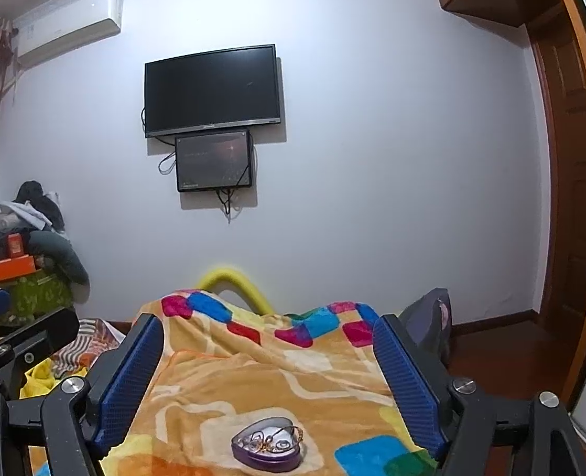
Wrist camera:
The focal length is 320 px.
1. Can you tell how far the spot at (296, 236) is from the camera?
roughly 1.70 meters
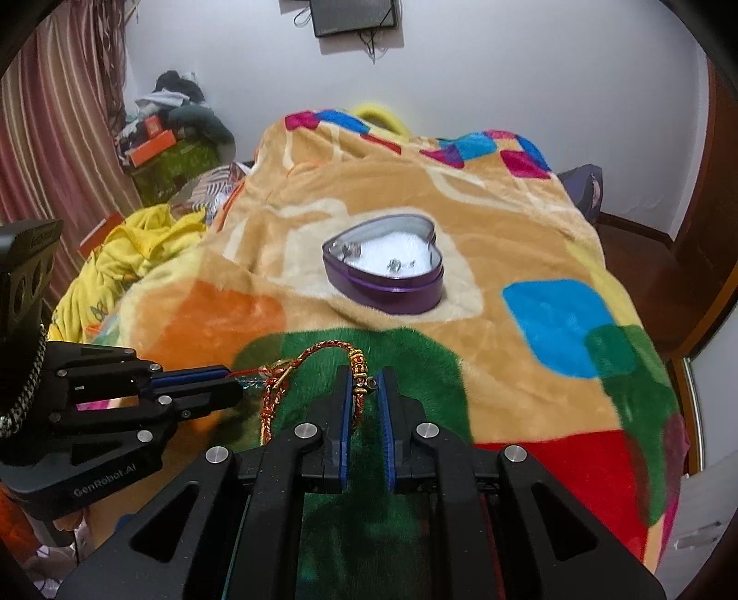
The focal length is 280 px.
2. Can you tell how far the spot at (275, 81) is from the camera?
roughly 1.14 meters
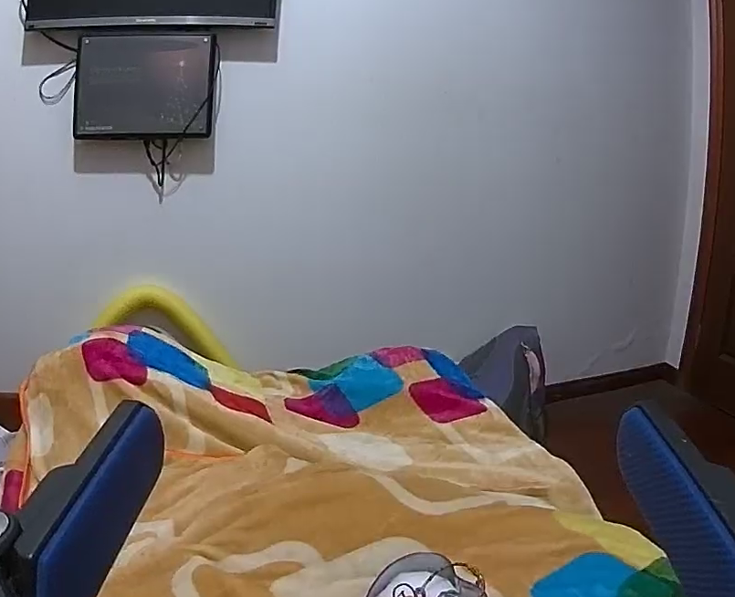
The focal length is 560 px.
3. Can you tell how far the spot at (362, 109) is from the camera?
roughly 1.60 meters
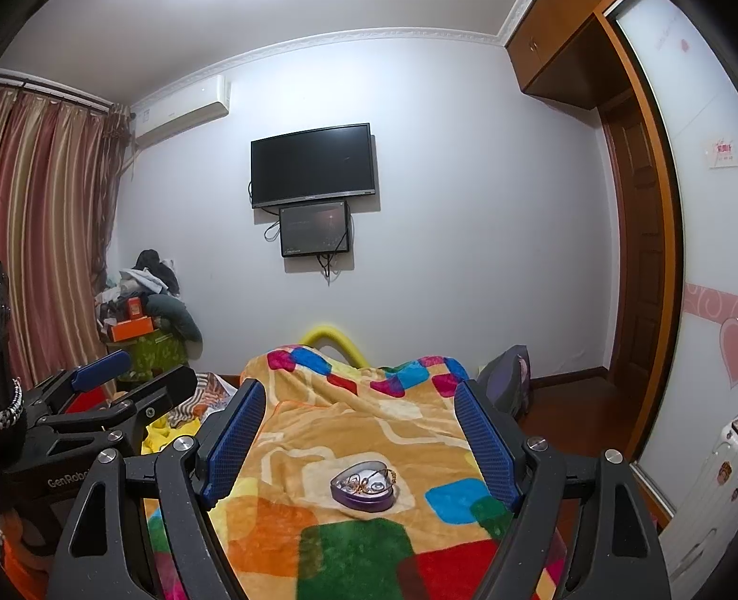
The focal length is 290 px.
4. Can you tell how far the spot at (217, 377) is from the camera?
roughly 1.14 meters
